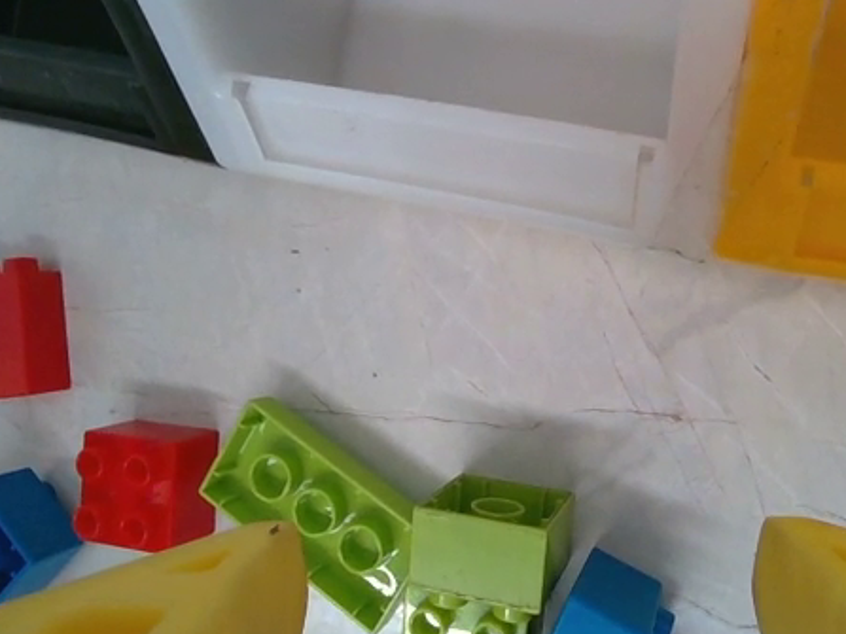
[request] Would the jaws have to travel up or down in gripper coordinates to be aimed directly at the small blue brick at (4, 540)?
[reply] down
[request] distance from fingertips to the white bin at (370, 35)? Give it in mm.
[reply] about 160 mm
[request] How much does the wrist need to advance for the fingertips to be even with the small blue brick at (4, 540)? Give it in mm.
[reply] about 92 mm
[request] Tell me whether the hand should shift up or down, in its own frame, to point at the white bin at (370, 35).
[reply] up
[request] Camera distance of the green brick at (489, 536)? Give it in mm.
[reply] about 165 mm
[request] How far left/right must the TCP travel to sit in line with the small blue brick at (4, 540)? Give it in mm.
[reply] 153 mm left
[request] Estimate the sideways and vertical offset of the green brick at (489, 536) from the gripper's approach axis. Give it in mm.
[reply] 8 mm left; 52 mm down
